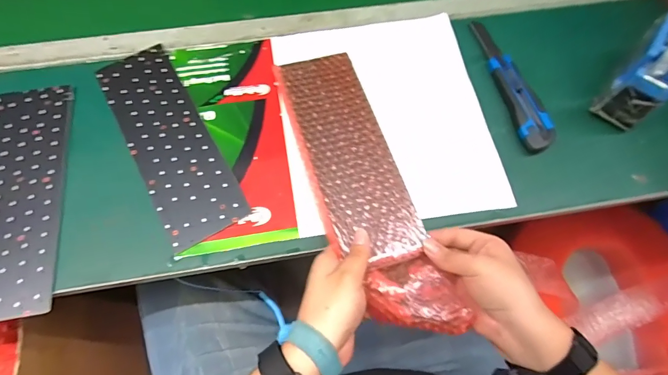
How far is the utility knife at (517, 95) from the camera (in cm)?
47.7
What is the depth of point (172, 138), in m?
0.447
